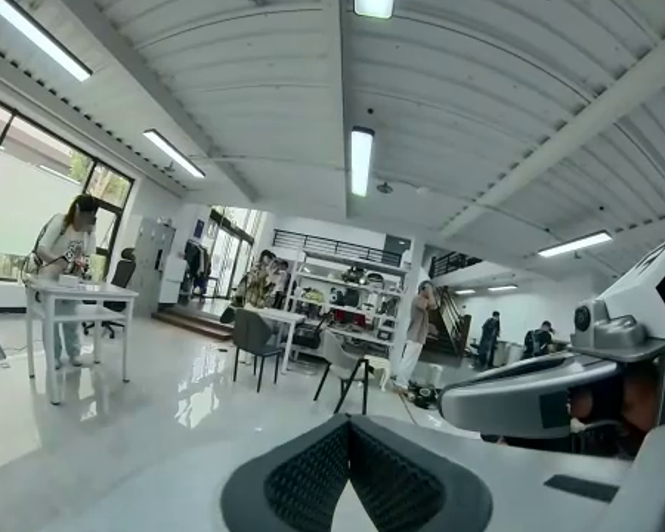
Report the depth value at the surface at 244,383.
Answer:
I'd estimate 2098 millimeters.
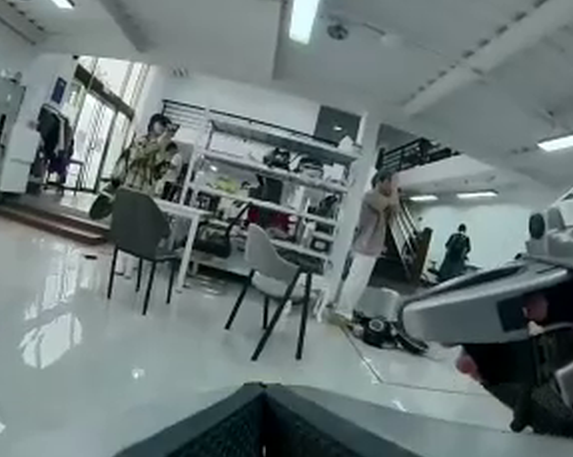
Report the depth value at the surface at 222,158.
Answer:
I'd estimate 3391 millimeters.
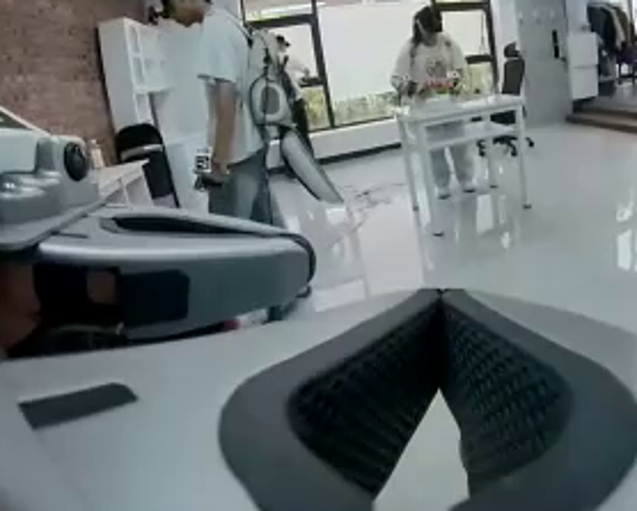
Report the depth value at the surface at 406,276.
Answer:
I'd estimate 1879 millimeters.
